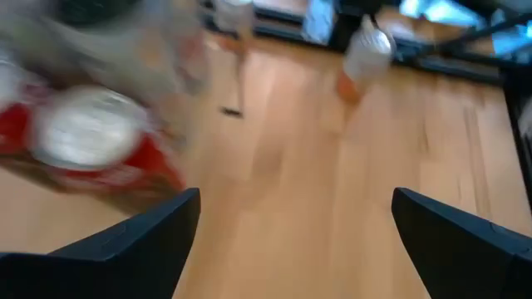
Input: How far apart sideways are the gripper tips and the red can near x=91, y=136, and in what direction? Use a full sentence.
Output: The horizontal offset in the image from the tool tip to the red can near x=91, y=136 is 10.9 cm left.
Input: How far above or below the gripper's pointing line does the red can near x=91, y=136 sit in the in-hand camera? Use a full sentence.
Output: Seen from the wrist camera, the red can near x=91, y=136 sits off the gripper axis vertically, at 1.3 cm up.
Input: Would the hand remain short of the red can near x=91, y=136 following a 10 cm forward move along its axis? Yes or no?
Output: no
